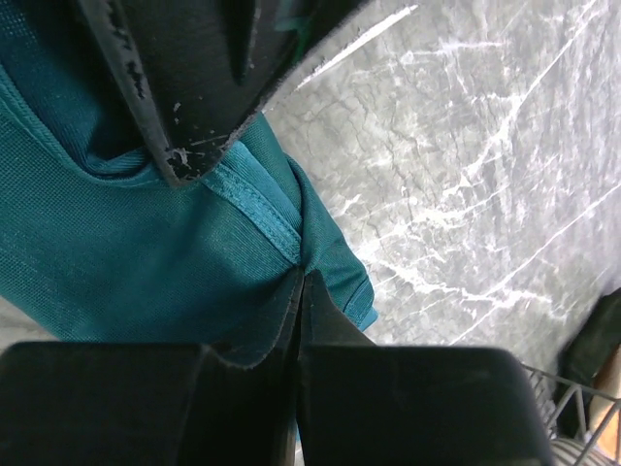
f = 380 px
### How far does the surface at 414,74 sit from the surface at 100,268 in cm? Number only.
13.8

### Give me the range from the camera to the surface at 150,270. I need it in cm. Number only.
10.6

### How far into the scene is the surface at 324,19, counting from the camera in cm? Number only.
7.3

